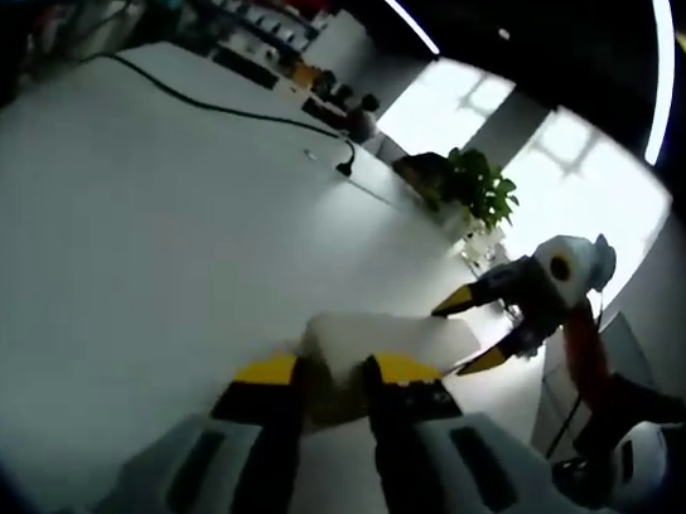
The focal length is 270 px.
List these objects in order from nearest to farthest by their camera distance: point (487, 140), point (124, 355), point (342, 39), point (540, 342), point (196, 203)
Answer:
point (124, 355) → point (196, 203) → point (540, 342) → point (487, 140) → point (342, 39)

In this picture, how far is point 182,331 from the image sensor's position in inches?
3.31

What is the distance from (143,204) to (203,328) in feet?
0.25

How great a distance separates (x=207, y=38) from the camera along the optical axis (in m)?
2.30

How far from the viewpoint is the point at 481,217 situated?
2.961 feet

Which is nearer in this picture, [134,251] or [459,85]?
[134,251]

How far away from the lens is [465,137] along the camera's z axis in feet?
8.68

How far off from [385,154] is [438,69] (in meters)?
2.67

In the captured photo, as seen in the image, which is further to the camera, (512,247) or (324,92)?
(324,92)

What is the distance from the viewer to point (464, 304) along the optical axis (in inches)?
8.78

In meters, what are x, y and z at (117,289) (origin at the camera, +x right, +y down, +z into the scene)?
(-0.085, 0.014, 0.072)

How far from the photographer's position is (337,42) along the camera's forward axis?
3538 mm

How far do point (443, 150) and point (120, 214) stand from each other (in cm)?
333.1

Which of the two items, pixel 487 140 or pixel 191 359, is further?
pixel 487 140

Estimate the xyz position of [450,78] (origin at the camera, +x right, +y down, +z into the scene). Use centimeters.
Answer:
(157.1, -251.7, 289.8)

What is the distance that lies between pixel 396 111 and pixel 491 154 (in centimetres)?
179.8

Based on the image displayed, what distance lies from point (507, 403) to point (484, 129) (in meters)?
3.12

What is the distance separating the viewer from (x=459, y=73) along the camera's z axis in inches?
109.83

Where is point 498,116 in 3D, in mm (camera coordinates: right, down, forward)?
(1819, -1585, 2330)

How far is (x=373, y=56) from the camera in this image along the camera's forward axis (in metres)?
3.93

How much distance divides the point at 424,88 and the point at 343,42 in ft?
6.05

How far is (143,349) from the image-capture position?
67 millimetres

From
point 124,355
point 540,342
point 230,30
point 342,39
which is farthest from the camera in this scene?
point 342,39
